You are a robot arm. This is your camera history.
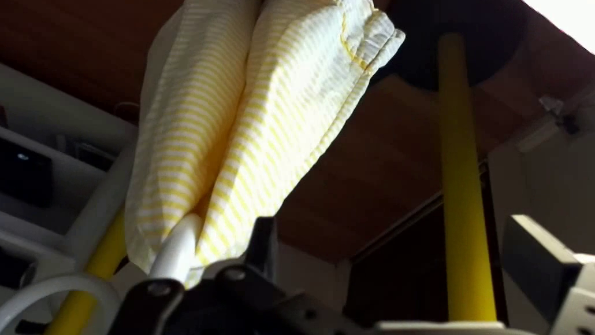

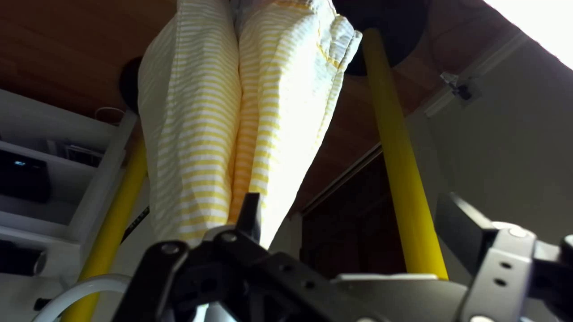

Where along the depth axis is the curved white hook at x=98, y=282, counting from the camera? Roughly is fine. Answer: roughly 0.3 m
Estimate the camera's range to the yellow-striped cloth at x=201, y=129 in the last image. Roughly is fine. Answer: roughly 0.2 m
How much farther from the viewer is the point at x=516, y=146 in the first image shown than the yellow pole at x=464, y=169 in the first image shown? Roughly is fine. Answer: roughly 0.5 m
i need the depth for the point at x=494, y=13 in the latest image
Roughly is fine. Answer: roughly 1.0 m
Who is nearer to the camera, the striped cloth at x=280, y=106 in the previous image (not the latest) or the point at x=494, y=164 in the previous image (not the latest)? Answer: the striped cloth at x=280, y=106 in the previous image (not the latest)
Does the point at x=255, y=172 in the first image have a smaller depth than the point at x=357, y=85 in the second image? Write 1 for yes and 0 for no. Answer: 1
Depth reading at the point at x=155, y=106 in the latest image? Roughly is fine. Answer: roughly 0.3 m
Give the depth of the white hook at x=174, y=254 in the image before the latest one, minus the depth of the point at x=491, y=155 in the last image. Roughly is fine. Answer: -0.8 m
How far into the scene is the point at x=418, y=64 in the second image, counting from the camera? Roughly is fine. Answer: roughly 1.2 m
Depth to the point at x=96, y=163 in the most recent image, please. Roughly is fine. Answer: roughly 1.3 m
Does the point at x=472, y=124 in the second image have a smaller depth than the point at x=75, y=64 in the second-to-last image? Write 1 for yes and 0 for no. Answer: 1
